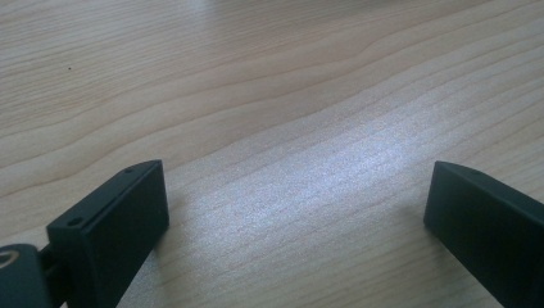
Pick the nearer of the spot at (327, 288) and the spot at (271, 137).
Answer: the spot at (327, 288)
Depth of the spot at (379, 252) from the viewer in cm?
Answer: around 9.4 centimeters
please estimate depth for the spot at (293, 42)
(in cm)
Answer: around 13.9 centimeters
